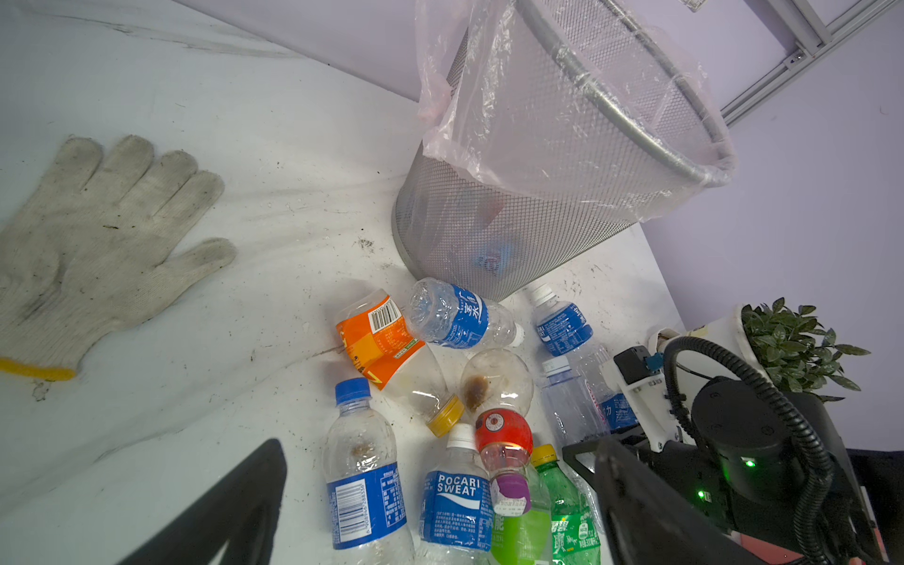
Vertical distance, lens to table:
33.5 centimetres.
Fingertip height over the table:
23.9 centimetres.
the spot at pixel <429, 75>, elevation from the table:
19.3 centimetres.
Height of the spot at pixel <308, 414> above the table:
0.0 centimetres.
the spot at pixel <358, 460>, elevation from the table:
5.6 centimetres.
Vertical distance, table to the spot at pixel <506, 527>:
5.0 centimetres.
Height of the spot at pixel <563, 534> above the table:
4.4 centimetres.
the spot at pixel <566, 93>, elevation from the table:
26.9 centimetres.
